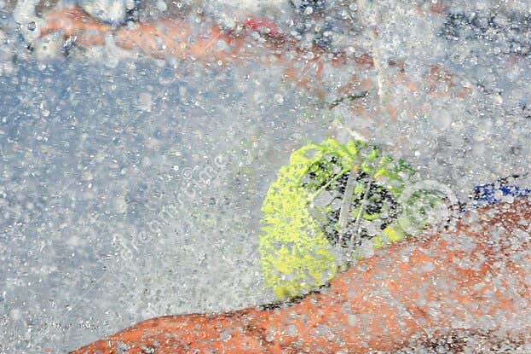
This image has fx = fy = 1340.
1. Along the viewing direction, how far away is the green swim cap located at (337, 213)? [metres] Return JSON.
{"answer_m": 1.342}
